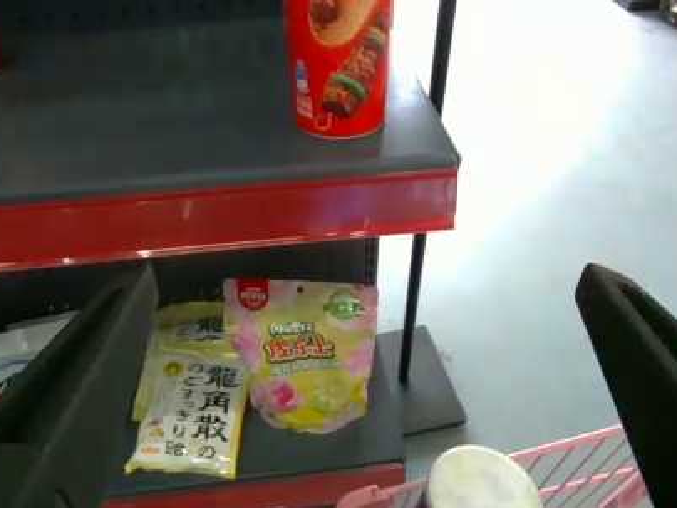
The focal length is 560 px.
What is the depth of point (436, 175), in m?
0.350
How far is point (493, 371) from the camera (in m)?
1.456
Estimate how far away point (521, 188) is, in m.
2.002
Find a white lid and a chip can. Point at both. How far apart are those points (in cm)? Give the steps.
White lid: at (485, 503), depth ~ 32.0 cm
Chip can: at (335, 27), depth ~ 31.8 cm
Offset across the image ~ 28.7 cm
Depth offset = 32.0 - 31.8 = 0.2 cm
Distance = sqrt(offset across the image**2 + depth offset**2) = sqrt(28.7**2 + 0.2**2) = 28.7 cm
